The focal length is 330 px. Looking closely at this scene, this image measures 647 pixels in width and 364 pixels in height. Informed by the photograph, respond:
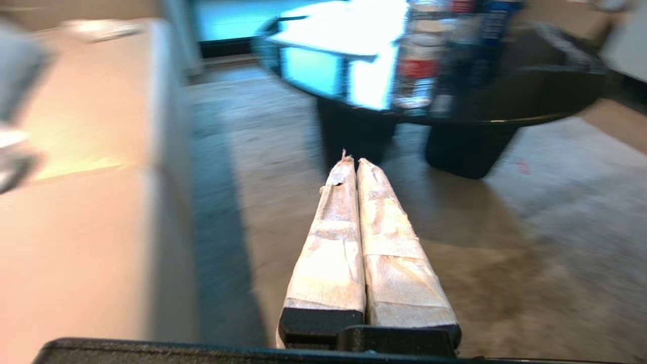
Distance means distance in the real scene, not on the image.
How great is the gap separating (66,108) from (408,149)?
1.015m

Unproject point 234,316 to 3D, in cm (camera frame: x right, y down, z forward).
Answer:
(-20.7, 29.9, 75.8)

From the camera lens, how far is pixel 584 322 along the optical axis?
2.463 ft

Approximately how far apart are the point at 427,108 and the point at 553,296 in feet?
1.907

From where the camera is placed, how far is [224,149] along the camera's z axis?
1227 mm

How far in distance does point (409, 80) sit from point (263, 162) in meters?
0.707

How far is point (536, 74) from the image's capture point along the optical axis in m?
0.756

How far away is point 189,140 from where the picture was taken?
0.934 metres

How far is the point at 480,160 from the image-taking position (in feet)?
3.446

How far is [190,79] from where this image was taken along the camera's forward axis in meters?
1.674

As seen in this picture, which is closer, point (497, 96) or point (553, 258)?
point (497, 96)

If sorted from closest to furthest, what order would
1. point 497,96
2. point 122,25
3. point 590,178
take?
point 497,96, point 122,25, point 590,178

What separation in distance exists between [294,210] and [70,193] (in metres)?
0.610

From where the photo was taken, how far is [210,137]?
1.282 metres

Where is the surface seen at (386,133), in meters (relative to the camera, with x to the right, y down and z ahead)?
(0.200, -0.173, 1.040)

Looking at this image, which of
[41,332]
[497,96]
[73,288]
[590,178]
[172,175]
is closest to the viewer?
[41,332]

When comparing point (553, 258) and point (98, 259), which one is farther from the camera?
point (553, 258)

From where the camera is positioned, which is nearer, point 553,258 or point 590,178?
point 553,258

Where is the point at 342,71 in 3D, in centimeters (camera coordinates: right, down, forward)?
(4.3, -26.1, 73.6)

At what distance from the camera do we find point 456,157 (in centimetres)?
108.5

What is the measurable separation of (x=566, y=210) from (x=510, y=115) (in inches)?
24.03

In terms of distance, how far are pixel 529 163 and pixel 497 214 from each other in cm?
33.3

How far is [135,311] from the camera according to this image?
0.334 metres
